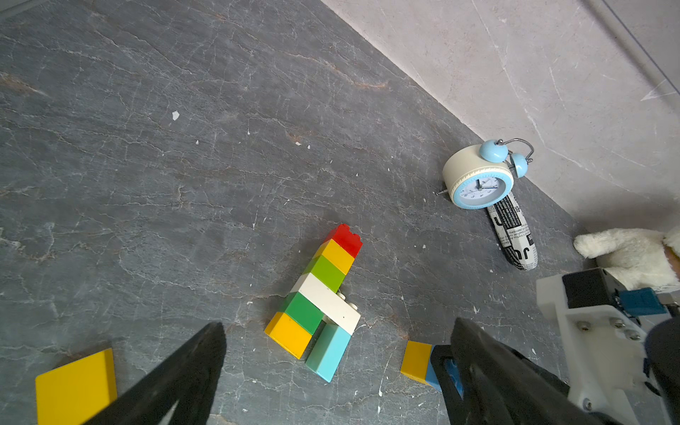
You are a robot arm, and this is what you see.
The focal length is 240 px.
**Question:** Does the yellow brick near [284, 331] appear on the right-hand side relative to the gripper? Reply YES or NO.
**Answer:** NO

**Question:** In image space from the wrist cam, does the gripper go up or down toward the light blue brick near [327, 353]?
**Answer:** Down

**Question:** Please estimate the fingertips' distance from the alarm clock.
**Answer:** 30.5 centimeters

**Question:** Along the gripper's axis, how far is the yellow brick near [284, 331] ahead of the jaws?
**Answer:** 6.9 centimeters

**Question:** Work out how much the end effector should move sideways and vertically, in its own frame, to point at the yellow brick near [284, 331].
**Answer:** 4.5 centimeters left, 8.9 centimeters down

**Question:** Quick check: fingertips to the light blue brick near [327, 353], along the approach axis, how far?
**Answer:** 6.6 centimeters

